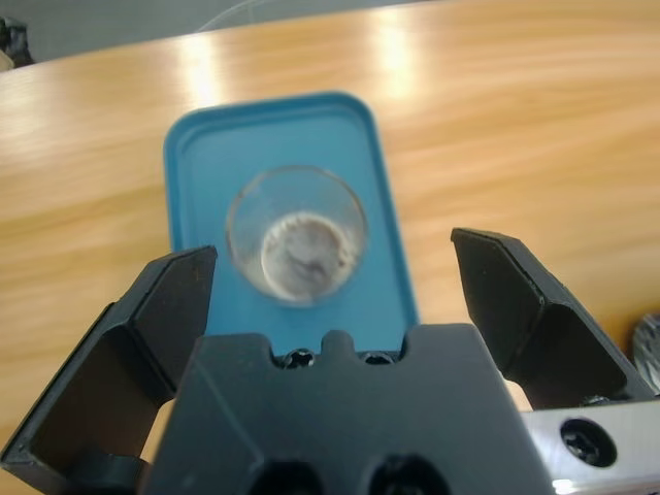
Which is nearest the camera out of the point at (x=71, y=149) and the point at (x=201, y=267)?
point at (x=201, y=267)
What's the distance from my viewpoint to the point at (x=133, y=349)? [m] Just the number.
0.075
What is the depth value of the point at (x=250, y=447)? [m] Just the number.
0.043
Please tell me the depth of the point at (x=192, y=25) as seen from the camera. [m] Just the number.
1.102
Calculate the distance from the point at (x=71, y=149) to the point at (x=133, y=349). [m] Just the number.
0.270
